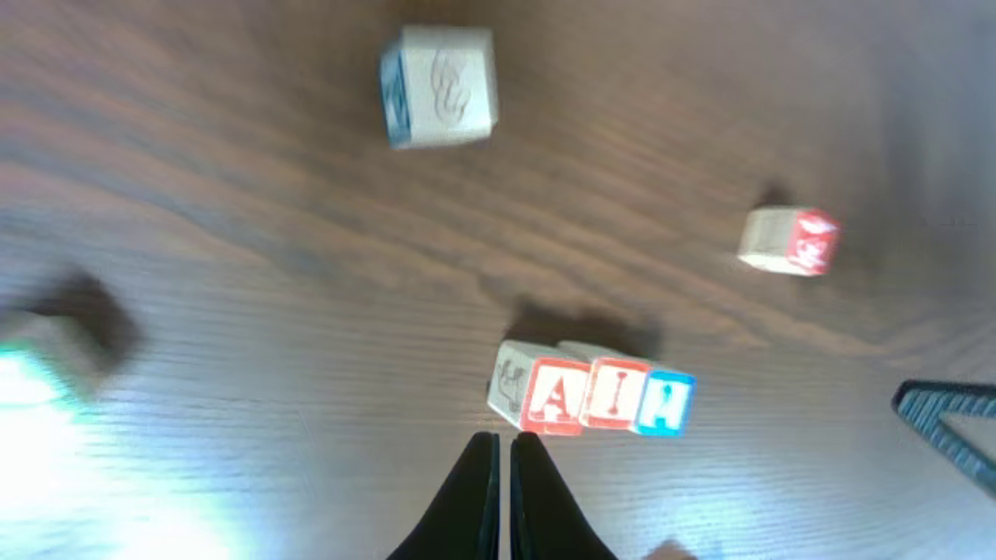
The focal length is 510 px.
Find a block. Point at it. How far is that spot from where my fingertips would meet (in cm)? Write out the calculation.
Where the fingertips would meet: at (497, 459), depth ≈ 9.5 cm
Block: at (438, 63), depth ≈ 16.8 cm
Forward = object depth - fingertip depth = 16.8 - 9.5 = 7.3 cm
Right of the fingertips ≈ -2.1 cm
Down from the fingertips ≈ -10.7 cm
Straight-line distance = √(forward² + right² + down²) = √(7.3² + (-2.1)² + (-10.7)²) = 13.1 cm
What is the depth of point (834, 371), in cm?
35.4
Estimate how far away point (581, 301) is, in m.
0.24
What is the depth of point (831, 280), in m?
0.34
